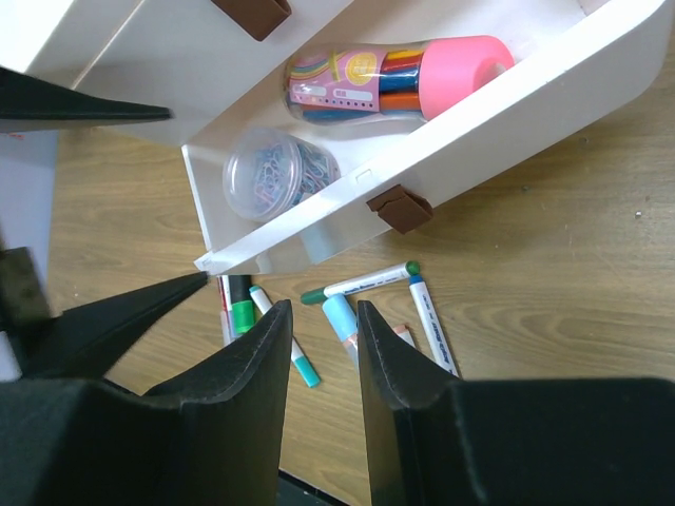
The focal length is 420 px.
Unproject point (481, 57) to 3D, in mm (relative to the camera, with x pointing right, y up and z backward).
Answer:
(66, 93, -194)

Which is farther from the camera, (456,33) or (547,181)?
(547,181)

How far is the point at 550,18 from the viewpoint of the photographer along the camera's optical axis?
0.694 feet

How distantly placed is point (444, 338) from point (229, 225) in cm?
18.3

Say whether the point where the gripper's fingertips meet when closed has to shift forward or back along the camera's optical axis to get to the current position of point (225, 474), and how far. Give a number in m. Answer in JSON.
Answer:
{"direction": "back", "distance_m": 0.085}

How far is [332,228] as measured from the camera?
0.23 meters

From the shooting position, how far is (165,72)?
0.689ft

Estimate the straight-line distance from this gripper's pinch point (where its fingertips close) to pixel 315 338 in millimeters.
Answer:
257

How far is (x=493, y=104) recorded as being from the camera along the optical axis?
0.16m

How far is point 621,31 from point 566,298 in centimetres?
18.4

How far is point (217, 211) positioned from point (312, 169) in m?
0.07

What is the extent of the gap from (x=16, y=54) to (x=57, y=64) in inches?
0.97

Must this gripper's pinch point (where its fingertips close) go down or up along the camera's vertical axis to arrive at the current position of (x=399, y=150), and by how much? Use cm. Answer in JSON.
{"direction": "up", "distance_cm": 6.7}

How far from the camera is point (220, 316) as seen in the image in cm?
47.9

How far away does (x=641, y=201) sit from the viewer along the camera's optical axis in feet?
0.84

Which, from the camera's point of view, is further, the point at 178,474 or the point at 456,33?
the point at 456,33

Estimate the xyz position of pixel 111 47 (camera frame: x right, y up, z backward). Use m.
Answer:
(-0.105, 0.095, -0.188)

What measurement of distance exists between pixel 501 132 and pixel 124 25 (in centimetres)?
17.1

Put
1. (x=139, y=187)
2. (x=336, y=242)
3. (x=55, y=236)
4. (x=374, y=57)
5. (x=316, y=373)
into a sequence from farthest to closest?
(x=55, y=236) > (x=139, y=187) > (x=316, y=373) > (x=336, y=242) > (x=374, y=57)

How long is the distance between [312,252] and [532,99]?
151mm

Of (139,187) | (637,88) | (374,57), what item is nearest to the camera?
(637,88)

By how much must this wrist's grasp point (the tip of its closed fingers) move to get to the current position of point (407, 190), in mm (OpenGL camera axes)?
(40, 53, -62)

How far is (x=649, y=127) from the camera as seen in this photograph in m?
0.26

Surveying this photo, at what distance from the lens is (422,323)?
1.104ft

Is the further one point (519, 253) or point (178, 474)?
point (519, 253)

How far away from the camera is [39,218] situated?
783mm

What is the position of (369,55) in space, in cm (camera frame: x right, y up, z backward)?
(1.6, 10.9, -22.4)
